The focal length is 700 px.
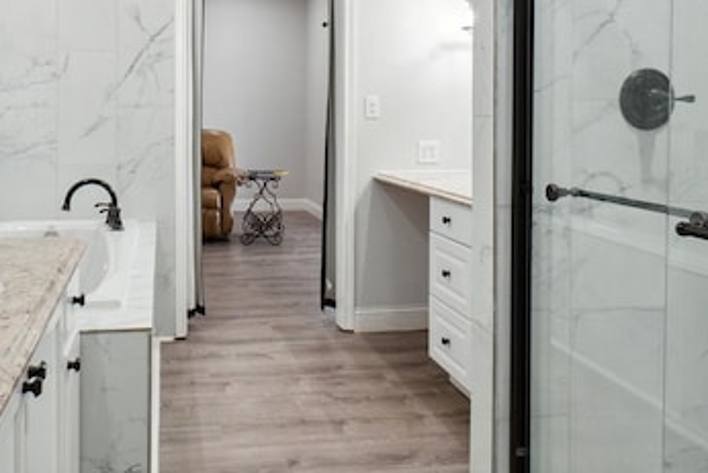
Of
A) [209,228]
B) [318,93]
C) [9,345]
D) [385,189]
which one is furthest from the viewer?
[318,93]

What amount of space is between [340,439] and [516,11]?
1.60m

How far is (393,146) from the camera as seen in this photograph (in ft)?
12.6

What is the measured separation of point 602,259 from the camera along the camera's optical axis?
1.83 m

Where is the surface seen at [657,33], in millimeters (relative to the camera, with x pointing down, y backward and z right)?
(-463, -1623, 681)

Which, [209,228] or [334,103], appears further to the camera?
[209,228]

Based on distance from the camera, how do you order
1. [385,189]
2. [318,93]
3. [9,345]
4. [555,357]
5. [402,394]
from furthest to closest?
[318,93], [385,189], [402,394], [555,357], [9,345]

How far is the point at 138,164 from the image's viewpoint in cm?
341

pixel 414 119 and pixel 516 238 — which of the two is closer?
pixel 516 238

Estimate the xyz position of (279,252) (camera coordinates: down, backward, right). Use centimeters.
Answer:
(13, -578, -63)

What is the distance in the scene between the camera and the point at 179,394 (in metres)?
2.92

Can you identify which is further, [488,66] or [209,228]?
[209,228]

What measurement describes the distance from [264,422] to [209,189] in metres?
3.59

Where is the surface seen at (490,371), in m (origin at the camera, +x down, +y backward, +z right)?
(0.37, -2.04, 0.37)

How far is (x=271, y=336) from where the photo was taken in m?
3.70

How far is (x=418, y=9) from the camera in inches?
148

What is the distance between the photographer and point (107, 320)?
182 cm

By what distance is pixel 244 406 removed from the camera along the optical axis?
9.30 feet

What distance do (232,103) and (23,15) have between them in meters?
4.45

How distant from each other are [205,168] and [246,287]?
177 cm

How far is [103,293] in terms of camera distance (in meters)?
2.06

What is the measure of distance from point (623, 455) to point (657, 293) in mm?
406

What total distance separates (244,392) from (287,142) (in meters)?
5.17
